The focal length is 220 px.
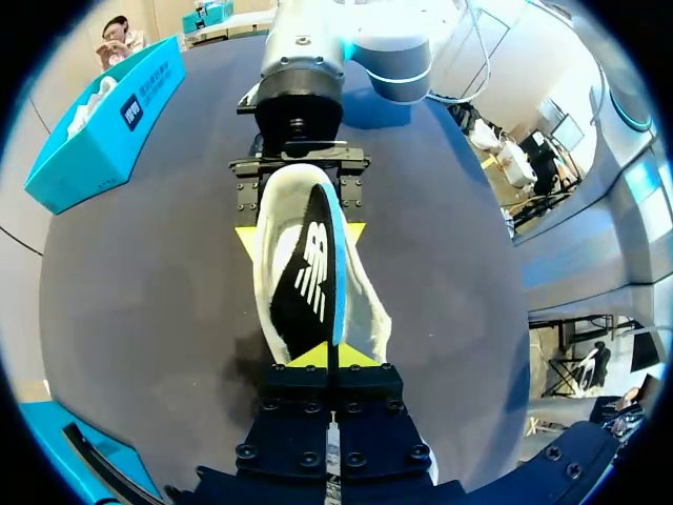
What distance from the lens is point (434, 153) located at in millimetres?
328

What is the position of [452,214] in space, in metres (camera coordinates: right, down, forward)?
(0.175, -0.065, 0.292)

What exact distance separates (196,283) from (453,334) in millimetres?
310

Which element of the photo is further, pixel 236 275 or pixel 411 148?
pixel 411 148

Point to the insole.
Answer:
(307, 285)

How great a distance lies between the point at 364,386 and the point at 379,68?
1.086 ft

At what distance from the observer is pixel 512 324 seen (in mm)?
257

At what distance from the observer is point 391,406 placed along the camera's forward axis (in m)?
0.067

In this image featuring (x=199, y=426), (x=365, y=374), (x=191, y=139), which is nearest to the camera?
(x=365, y=374)

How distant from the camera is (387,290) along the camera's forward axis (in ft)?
0.793

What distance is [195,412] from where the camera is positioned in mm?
164

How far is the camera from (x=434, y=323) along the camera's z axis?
239mm

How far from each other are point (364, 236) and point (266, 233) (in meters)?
0.141

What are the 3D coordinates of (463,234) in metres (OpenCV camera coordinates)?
(0.188, -0.035, 0.285)

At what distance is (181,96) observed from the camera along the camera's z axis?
29.5 centimetres

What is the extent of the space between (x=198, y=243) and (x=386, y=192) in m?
0.245

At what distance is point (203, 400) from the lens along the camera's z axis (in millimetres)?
172
